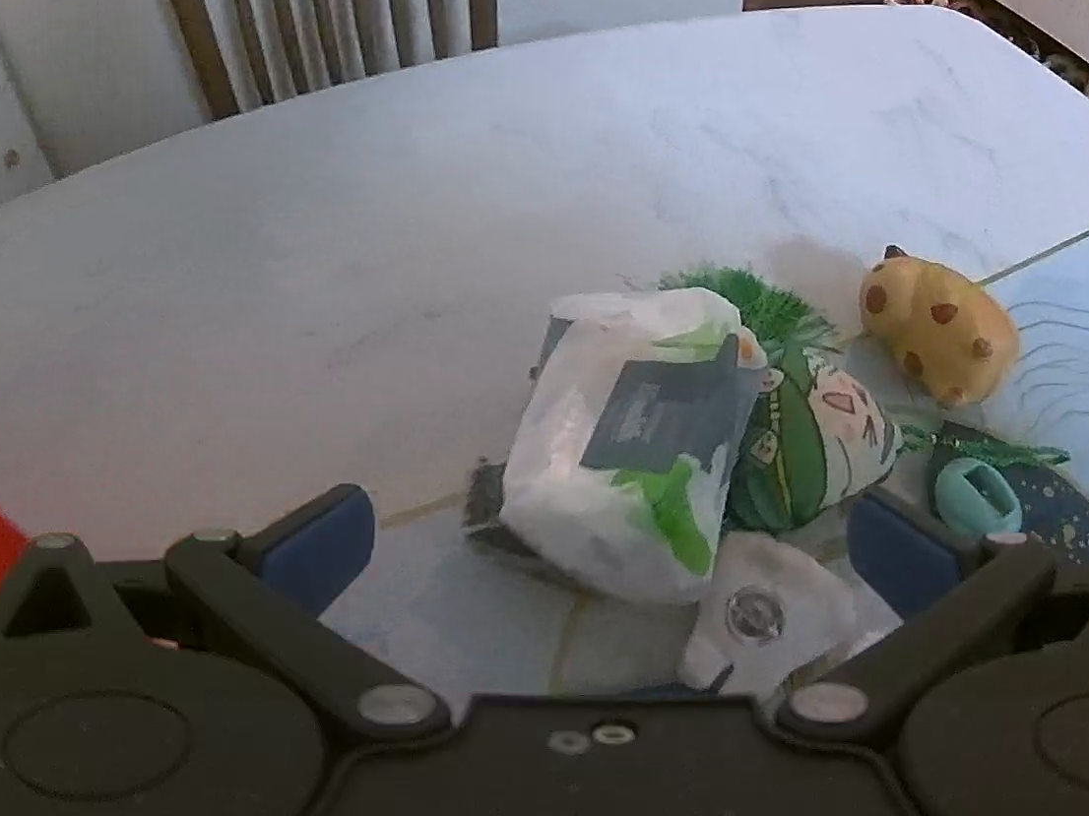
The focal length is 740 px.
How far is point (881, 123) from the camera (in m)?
0.427
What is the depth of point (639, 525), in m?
0.183
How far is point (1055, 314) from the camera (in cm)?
32.8
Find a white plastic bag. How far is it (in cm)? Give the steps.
Position in the image: (622, 452)
Opposite edges: (528, 408), (734, 463)
Apparent span = √((734 - 528)² + (463 - 408)²) = 213 px
Physical span ≈ 6.4 cm
Depth = focal length × physical span / apparent span = 740 × 6.4 / 213 = 22.2 cm
